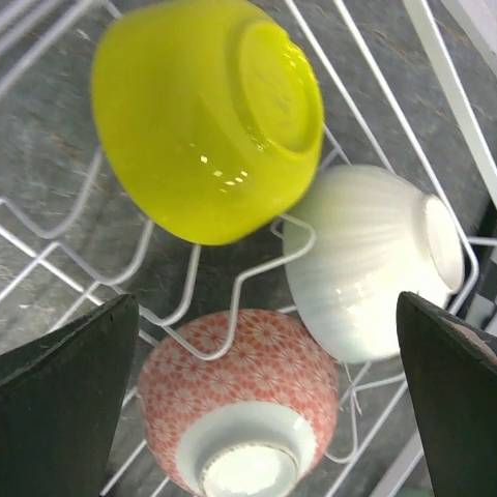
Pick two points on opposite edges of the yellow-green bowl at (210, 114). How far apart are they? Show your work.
True span ≈ 9.5 cm
Edge pixels: (104, 152), (315, 82)
Span in pixels = √((315 − 104)² + (152 − 82)²) = 222 px
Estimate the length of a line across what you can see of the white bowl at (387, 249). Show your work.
True span ≈ 9.2 cm
Edge pixels: (303, 320), (426, 194)
Span in pixels = √((426 − 303)² + (320 − 194)²) = 176 px
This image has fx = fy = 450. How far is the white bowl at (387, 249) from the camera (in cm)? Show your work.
Distance from the camera = focal length × true span ÷ span in pixels = 450 × 9.2 ÷ 176 = 23.5 cm
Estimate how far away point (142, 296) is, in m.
0.271
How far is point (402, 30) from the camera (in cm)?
33.7
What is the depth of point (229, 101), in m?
0.163
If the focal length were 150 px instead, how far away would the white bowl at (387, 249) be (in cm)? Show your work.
Distance from the camera = focal length × true span ÷ span in pixels = 150 × 9.2 ÷ 176 = 7.8 cm
